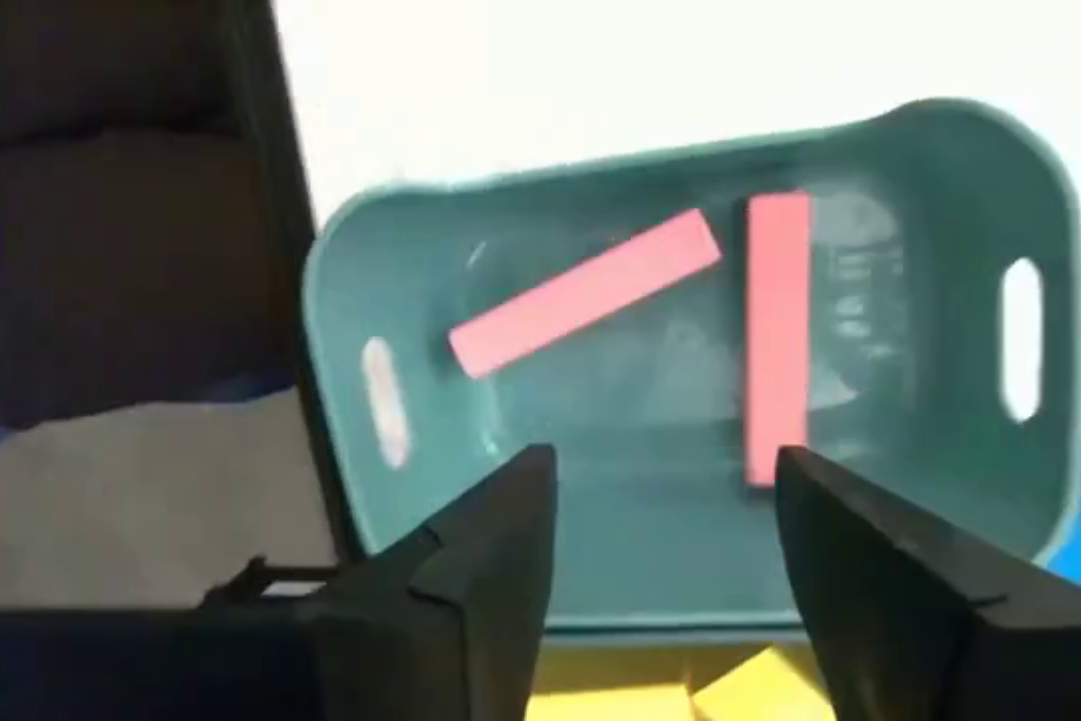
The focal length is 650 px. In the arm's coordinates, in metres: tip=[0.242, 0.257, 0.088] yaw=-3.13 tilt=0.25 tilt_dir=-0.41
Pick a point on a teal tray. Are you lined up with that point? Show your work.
Teal tray: pixel (697, 163)
Going straight down, the gripper lands at: (720, 350)
Offset right in the image ≈ -0.005 m
Offset up in the image ≈ 0.052 m
Image right, in the arm's axes = (cos(yaw), sin(yaw)) = (cos(-3.13), sin(-3.13)) = (-1.000, -0.012)
Image up, in the arm's axes = (-sin(yaw), cos(yaw)) = (0.012, -1.000)
Move = offset right · image right + offset up · image up = -0.005 · (-1.000, -0.012) + 0.052 · (0.012, -1.000) = (0.006, -0.052) m
New position = tip + move = (0.242, 0.257) + (0.006, -0.052) = (0.248, 0.205) m
Distance to move = √(0.006² + (-0.052)²) = 0.052 m
Lined up (within 0.02 m)? 0.052 ≥ 0.02, so no
